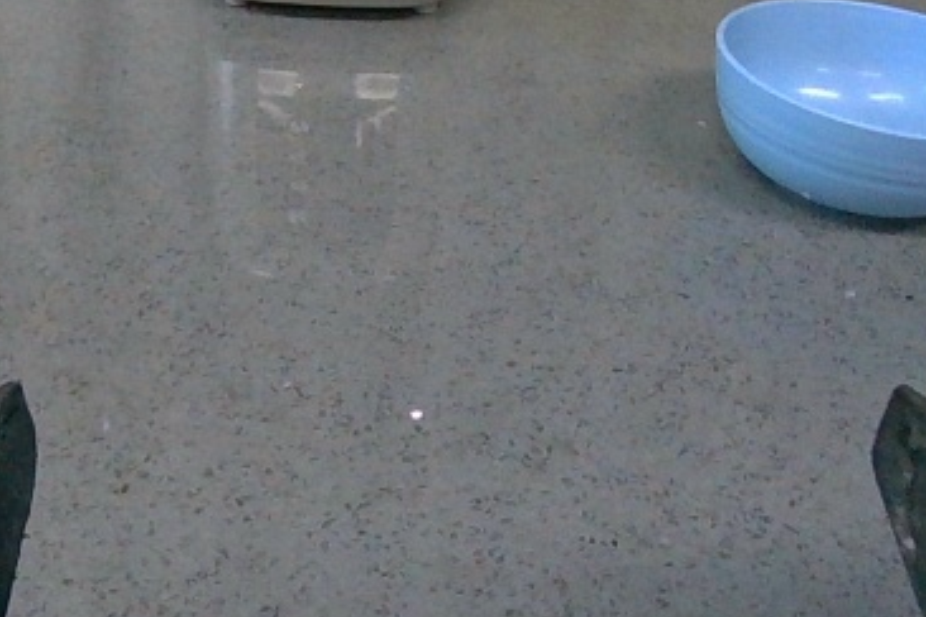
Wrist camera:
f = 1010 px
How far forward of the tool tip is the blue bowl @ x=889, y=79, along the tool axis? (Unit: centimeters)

35.7 centimeters

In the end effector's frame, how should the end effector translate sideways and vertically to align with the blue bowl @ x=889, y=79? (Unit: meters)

0.242 meters to the right and 0.111 meters down

